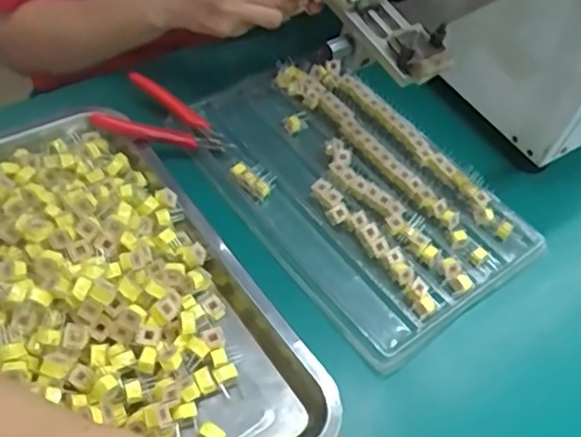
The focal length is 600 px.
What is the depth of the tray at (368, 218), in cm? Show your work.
Edges: (246, 77), (457, 317)
True size ≈ 30.1 cm
Apparent size = sqrt((457 - 246)^2 + (317 - 77)^2) = 320 px
Distance = focal length * true size / apparent size = 600 * 30.1 / 320 = 56.4 cm
